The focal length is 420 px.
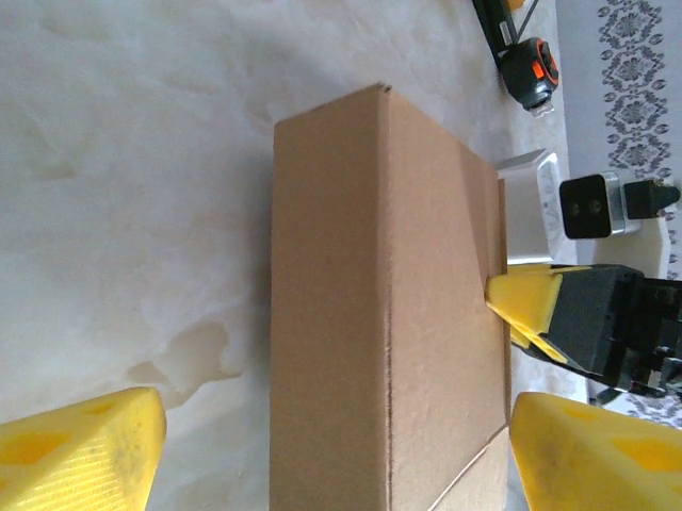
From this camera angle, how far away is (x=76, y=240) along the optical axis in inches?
5.07

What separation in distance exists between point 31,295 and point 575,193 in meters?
0.297

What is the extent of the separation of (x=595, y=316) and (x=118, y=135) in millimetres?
236

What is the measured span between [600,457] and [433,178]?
0.122 m

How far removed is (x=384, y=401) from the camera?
0.435ft

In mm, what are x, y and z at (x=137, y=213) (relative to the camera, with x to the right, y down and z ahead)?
(-67, -16, 143)

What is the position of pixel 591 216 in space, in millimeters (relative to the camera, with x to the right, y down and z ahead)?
(165, -27, 266)

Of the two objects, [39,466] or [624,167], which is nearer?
[39,466]

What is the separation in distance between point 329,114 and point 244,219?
0.194 ft

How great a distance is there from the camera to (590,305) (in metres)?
0.219

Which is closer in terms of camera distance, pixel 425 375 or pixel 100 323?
pixel 100 323

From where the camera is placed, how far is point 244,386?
0.172 meters

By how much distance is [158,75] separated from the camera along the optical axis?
0.150m

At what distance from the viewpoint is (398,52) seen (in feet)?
0.879

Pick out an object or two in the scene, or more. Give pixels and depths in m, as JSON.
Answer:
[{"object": "black-and-orange tape measure", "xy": [530, 71], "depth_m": 0.370}, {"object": "box", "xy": [384, 320], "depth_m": 0.133}]

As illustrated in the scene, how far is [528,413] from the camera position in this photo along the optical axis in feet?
0.285

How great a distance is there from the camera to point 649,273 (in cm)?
25.3
